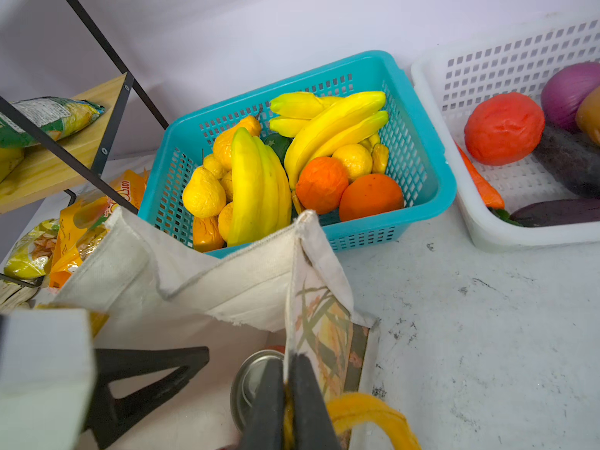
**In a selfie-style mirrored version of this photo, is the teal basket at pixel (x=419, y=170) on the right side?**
No

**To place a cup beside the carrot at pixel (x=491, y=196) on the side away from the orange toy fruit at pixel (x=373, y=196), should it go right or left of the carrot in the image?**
Right

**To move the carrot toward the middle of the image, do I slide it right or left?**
Left

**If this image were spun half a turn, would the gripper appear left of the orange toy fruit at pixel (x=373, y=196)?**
No

